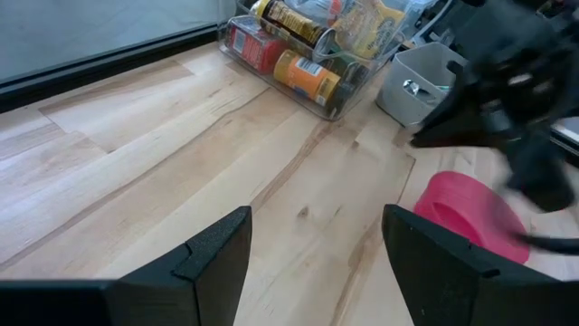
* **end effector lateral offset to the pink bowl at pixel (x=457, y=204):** 20 cm to the right
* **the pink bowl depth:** 37 cm
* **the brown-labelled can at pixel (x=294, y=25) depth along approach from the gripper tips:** 34 cm
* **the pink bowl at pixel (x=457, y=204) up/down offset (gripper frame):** 12 cm down
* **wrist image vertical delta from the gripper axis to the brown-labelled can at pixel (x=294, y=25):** 10 cm up
